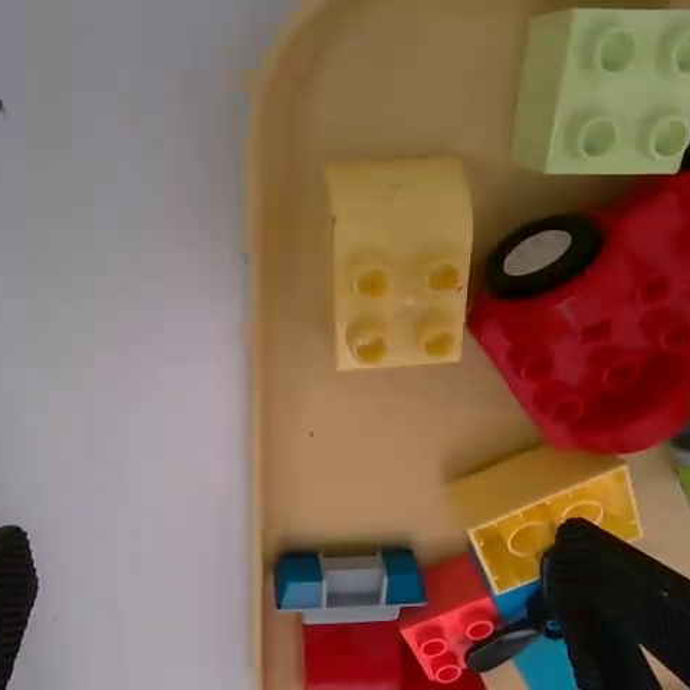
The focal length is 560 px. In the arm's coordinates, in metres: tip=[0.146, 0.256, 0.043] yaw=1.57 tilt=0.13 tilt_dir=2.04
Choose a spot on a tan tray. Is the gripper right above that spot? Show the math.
Tan tray: pixel (260, 404)
Spot straight below the gripper: (267, 388)
Error right in the picture ≈ -0.002 m
Error up in the picture ≈ -0.007 m
Picture right, in the arm's axes = (cos(yaw), sin(yaw)) = (cos(1.57), sin(1.57)) = (0.001, 1.000)
Picture up, in the arm's axes = (-sin(yaw), cos(yaw)) = (-1.000, 0.001)
Move = error right × picture right + error up × picture up = -0.002 × (0.001, 1.000) + (-0.007) × (-1.000, 0.001) = (0.007, -0.002) m
Goal = tip + move = (0.146, 0.256) + (0.007, -0.002) = (0.153, 0.254) m
Distance to move = √(0.007² + (-0.002)²) = 0.007 m
Lined up (within 0.02 m)? 0.007 < 0.02, so yes
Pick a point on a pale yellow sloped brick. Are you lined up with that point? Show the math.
Pale yellow sloped brick: pixel (401, 265)
Spot straight below the gripper: (267, 388)
Error right in the picture ≈ 0.030 m
Error up in the picture ≈ 0.037 m
Picture right, in the arm's axes = (cos(yaw), sin(yaw)) = (cos(1.57), sin(1.57)) = (0.001, 1.000)
Picture up, in the arm's axes = (-sin(yaw), cos(yaw)) = (-1.000, 0.001)
Move = error right × picture right + error up × picture up = 0.030 × (0.001, 1.000) + 0.037 × (-1.000, 0.001) = (-0.037, 0.030) m
Goal = tip + move = (0.146, 0.256) + (-0.037, 0.030) = (0.109, 0.286) m
Distance to move = √((-0.037)² + 0.030²) = 0.048 m
Lined up (within 0.02 m)? 0.048 ≥ 0.02, so no
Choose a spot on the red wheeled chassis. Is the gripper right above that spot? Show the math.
Red wheeled chassis: pixel (682, 245)
Spot straight below the gripper: (267, 388)
Error right in the picture ≈ 0.097 m
Error up in the picture ≈ 0.040 m
Picture right, in the arm's axes = (cos(yaw), sin(yaw)) = (cos(1.57), sin(1.57)) = (0.001, 1.000)
Picture up, in the arm's axes = (-sin(yaw), cos(yaw)) = (-1.000, 0.001)
Move = error right × picture right + error up × picture up = 0.097 × (0.001, 1.000) + 0.040 × (-1.000, 0.001) = (-0.040, 0.097) m
Goal = tip + move = (0.146, 0.256) + (-0.040, 0.097) = (0.106, 0.353) m
Distance to move = √((-0.040)² + 0.097²) = 0.105 m
Lined up (within 0.02 m)? 0.105 ≥ 0.02, so no
